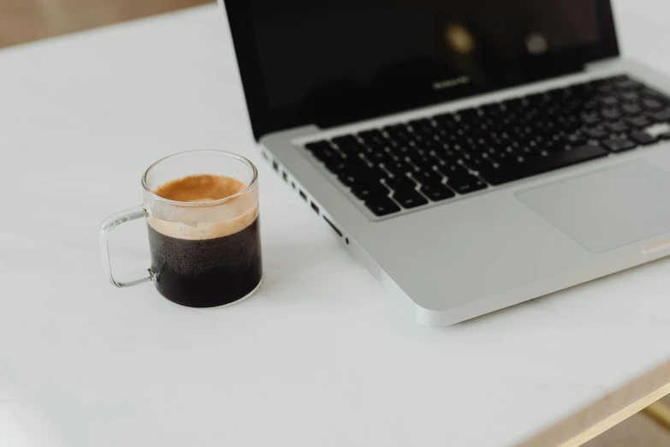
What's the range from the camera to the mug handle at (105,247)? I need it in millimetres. I'd estimate 604 mm.
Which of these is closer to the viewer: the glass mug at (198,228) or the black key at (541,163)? The glass mug is closer.
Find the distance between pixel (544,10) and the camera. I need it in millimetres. 857 mm, roughly.
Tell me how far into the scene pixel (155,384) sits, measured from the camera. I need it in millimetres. That's 561 mm.
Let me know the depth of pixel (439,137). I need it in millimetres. It's about 759 mm away.
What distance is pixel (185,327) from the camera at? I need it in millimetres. About 599 mm from the camera.
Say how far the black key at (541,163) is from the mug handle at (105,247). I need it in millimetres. Roughly 308 mm.
